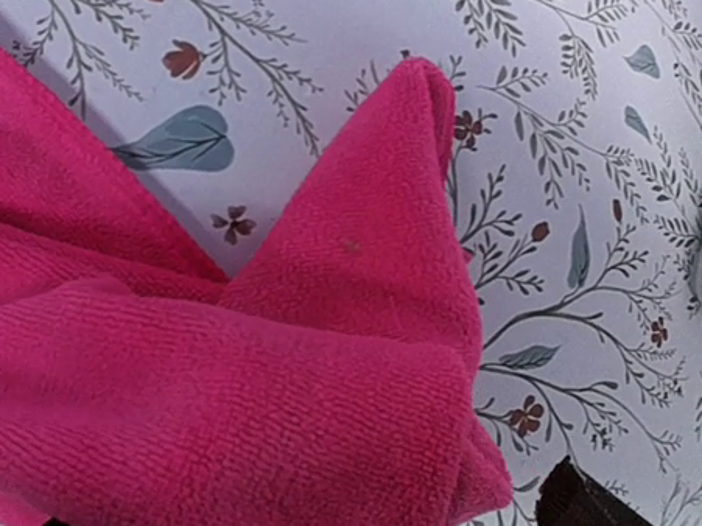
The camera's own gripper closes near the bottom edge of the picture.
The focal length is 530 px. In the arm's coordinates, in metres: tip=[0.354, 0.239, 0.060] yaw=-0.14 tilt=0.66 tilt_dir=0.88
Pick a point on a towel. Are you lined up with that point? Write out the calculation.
Towel: pixel (265, 433)
Where the gripper would land if it went straight down: (339, 502)
Gap right in the picture ≈ -0.017 m
Gap up in the picture ≈ 0.019 m
Picture right, in the arm's axes = (cos(yaw), sin(yaw)) = (cos(-0.14), sin(-0.14)) = (0.990, -0.140)
Picture up, in the arm's axes = (-sin(yaw), cos(yaw)) = (0.140, 0.990)
Move = gap right × picture right + gap up × picture up = -0.017 × (0.990, -0.140) + 0.019 × (0.140, 0.990) = (-0.014, 0.021) m
Target = tip + move = (0.354, 0.239) + (-0.014, 0.021) = (0.340, 0.260) m
Length of the move = √((-0.014)² + 0.021²) = 0.025 m
Lined up (within 0.02 m)? 0.025 ≥ 0.02, so no
